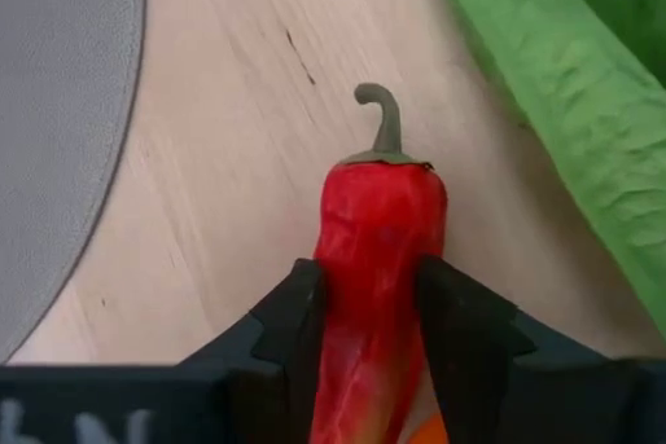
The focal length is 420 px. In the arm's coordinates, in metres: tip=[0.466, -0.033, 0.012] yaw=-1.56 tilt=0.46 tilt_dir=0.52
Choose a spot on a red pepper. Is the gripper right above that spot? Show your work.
Red pepper: at (372, 282)
Spot straight below the gripper: (365, 282)
Gap right in the picture ~ 0.004 m
Gap up in the picture ~ 0.002 m
Picture right, in the arm's axes = (cos(yaw), sin(yaw)) = (cos(-1.56), sin(-1.56)) = (0.011, -1.000)
Picture up, in the arm's axes = (-sin(yaw), cos(yaw)) = (1.000, 0.011)
Move = gap right * picture right + gap up * picture up = 0.004 * (0.011, -1.000) + 0.002 * (1.000, 0.011) = (0.002, -0.004) m
Target = tip + move = (0.466, -0.033) + (0.002, -0.004) = (0.468, -0.037) m
Distance to move = sqrt(0.002**2 + (-0.004)**2) = 0.004 m
Lined up (within 0.02 m)? 0.004 < 0.02, so yes
